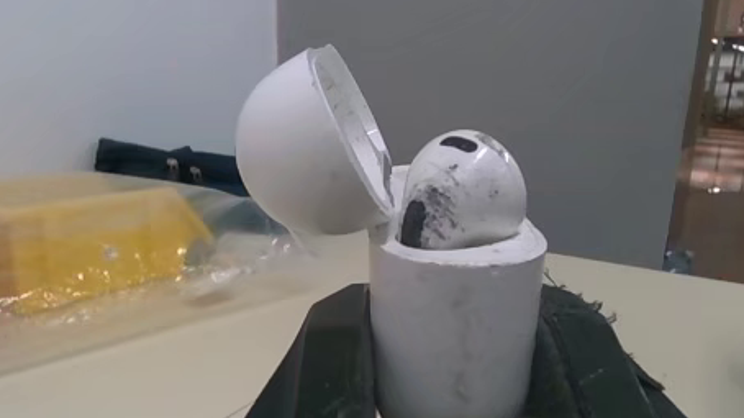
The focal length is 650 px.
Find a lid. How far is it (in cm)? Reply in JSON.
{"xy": [312, 149], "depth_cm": 7.0}
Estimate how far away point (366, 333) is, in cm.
7.8
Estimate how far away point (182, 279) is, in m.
0.507
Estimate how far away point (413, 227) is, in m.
0.072
